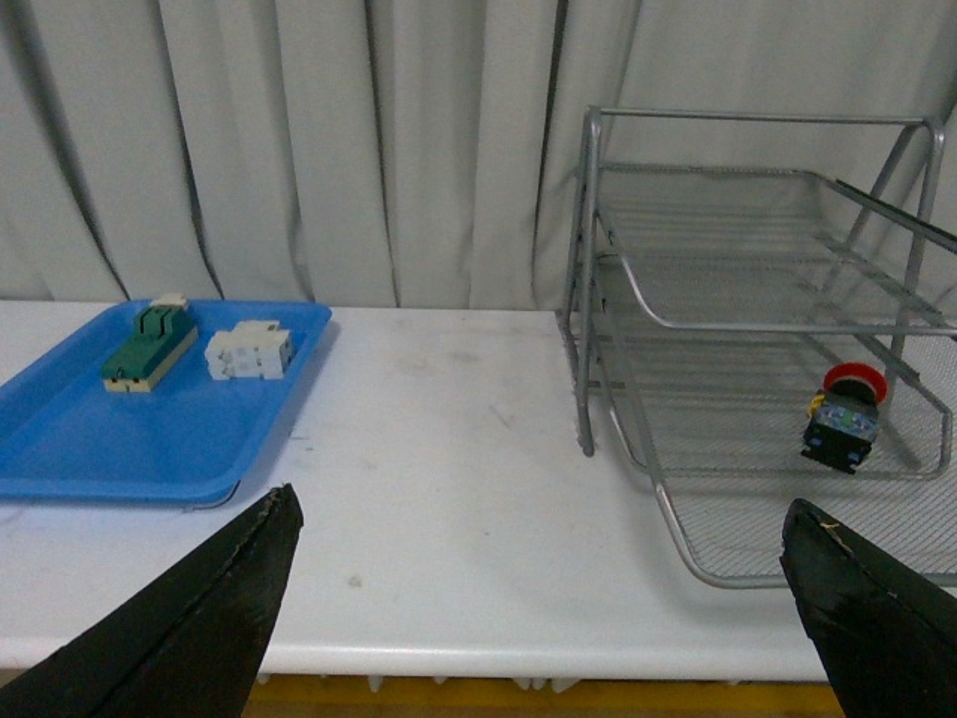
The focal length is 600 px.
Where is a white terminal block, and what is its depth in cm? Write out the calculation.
Pixel: (250, 352)
Edge pixels: (205, 351), (292, 349)
Span in the image = sqrt((292 - 205)**2 + (351 - 349)**2) = 87 px
True span ~ 8.5 cm
Depth = focal length * true span / span in the image = 600 * 8.5 / 87 = 58.6 cm
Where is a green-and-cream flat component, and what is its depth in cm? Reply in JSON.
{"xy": [147, 341], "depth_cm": 64.0}
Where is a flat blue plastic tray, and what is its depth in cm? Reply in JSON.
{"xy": [151, 406], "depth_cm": 56.9}
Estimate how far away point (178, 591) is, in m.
0.073
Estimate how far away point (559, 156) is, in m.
0.629
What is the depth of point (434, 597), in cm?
38.7
